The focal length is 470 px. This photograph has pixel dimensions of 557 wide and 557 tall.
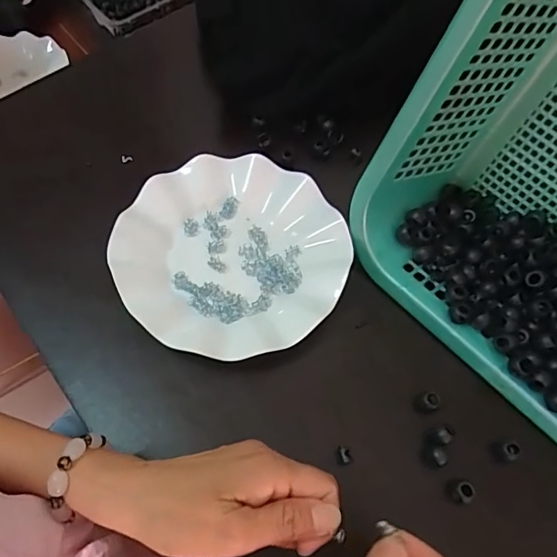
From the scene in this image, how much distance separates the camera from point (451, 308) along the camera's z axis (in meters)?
0.371

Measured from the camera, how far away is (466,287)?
14.97 inches

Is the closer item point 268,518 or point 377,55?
point 268,518

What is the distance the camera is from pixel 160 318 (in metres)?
0.353

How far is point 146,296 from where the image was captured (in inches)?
14.27

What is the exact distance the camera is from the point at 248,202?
1.372 feet

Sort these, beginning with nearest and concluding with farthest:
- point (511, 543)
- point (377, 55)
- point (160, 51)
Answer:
point (511, 543) → point (377, 55) → point (160, 51)

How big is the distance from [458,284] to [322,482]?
0.650 ft

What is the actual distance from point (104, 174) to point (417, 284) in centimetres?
29.5

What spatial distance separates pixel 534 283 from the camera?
0.370m

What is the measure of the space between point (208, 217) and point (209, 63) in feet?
0.582

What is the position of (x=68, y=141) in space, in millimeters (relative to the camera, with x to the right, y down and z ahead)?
(-199, -128, 435)

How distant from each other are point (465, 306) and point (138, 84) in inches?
14.20

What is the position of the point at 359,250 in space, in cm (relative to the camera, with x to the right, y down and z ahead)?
(6.3, -2.1, 39.7)

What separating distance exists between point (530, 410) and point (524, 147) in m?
0.194

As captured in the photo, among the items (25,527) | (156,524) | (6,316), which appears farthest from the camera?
(6,316)

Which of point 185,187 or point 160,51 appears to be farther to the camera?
point 160,51

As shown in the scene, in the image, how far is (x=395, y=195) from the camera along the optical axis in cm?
40.6

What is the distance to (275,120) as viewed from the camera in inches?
18.13

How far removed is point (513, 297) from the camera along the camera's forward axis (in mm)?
374

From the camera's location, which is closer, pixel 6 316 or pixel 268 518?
pixel 268 518

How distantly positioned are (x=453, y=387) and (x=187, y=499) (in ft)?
0.744

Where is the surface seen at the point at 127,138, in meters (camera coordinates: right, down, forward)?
(-0.143, -0.129, 0.438)
